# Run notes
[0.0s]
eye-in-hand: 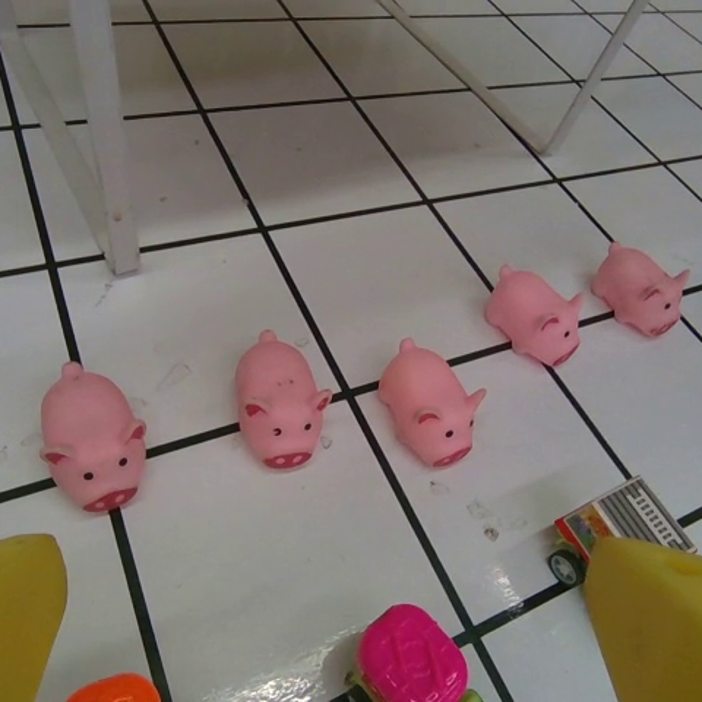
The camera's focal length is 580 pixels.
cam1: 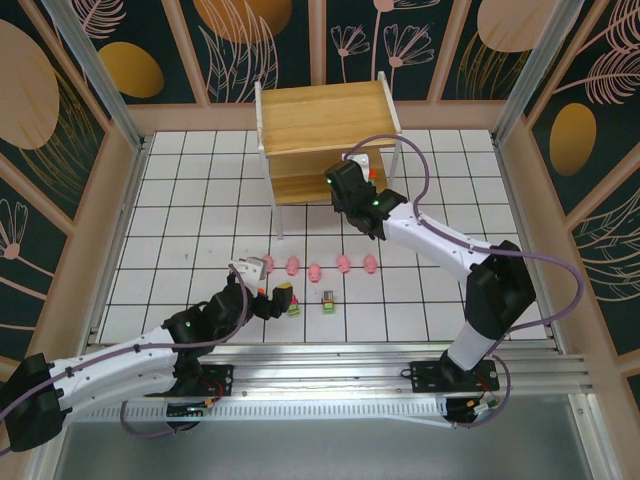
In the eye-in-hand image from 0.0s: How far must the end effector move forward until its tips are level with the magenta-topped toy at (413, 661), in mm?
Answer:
35 millimeters
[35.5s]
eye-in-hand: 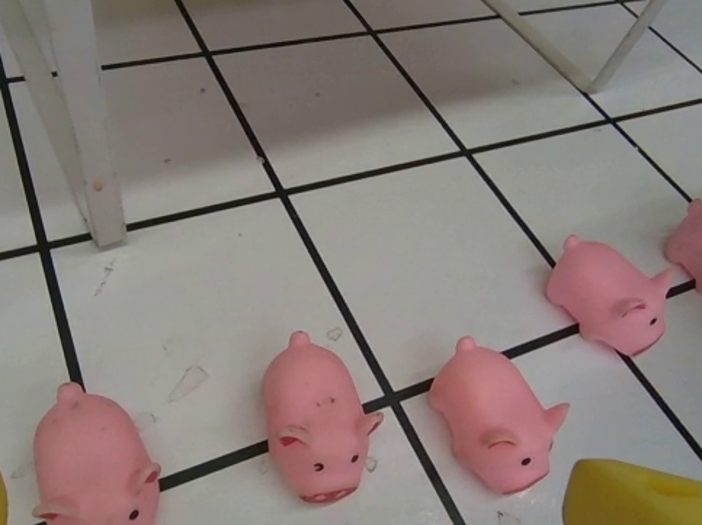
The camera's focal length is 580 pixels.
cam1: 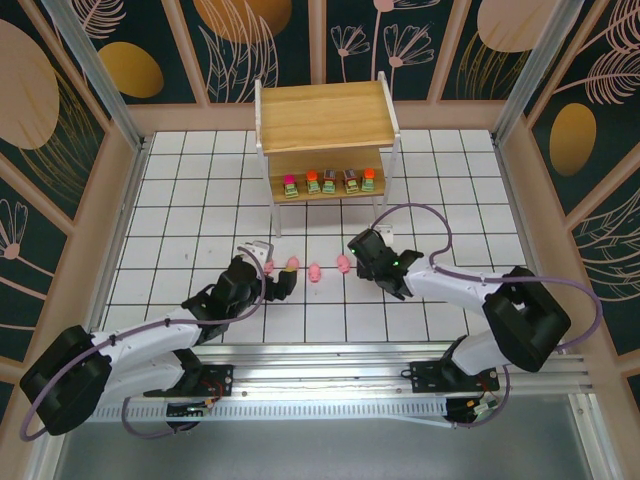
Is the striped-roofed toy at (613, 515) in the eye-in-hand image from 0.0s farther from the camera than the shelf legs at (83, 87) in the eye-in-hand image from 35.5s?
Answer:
Yes
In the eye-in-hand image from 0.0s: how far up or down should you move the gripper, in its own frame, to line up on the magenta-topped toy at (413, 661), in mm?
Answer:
Down by 73 millimeters
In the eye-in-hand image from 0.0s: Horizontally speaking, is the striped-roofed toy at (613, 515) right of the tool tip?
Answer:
Yes
